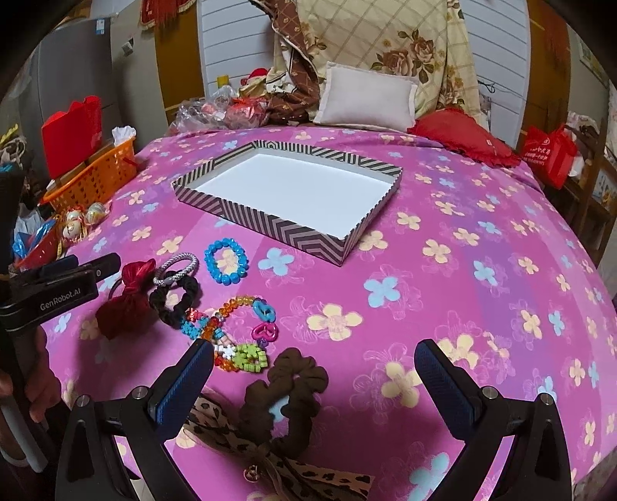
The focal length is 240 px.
**Question:** Compute the depth of the spot at (367, 274) in camera coordinates. In inches, please. Format: JSON
**Answer:** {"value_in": 9.5}

**Question:** How much distance separates the camera from the spot at (240, 217)? In inches, please. Format: JSON
**Answer:** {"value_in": 11.4}

**Question:** In this photo, does the spot at (483, 363) lie less than 13 inches from the point the shot was taken from? Format: JSON
**Answer:** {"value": true}

**Question:** I'm wondering how far the spot at (324, 311) is from the spot at (240, 217). In inches, please. Format: JSON
**Answer:** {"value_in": 6.5}

**Question:** Figure out whether the spot at (333, 199) or the spot at (421, 330) is nearer the camera. Format: JSON
**Answer:** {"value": "spot at (421, 330)"}

